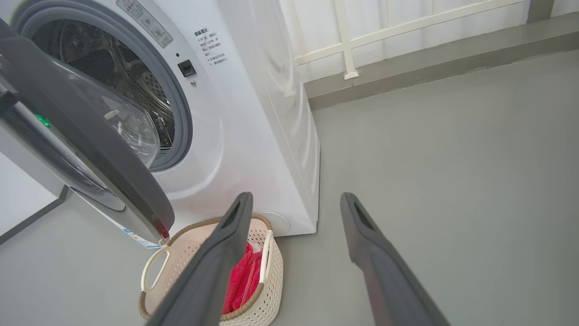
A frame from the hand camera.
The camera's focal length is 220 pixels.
the spot at pixel (423, 222) depth estimate: 48.8 centimetres
the spot at pixel (501, 119) depth estimate: 63.1 centimetres
the spot at pixel (387, 90) depth estimate: 100.5 centimetres
the spot at pixel (495, 94) depth estimate: 72.9 centimetres
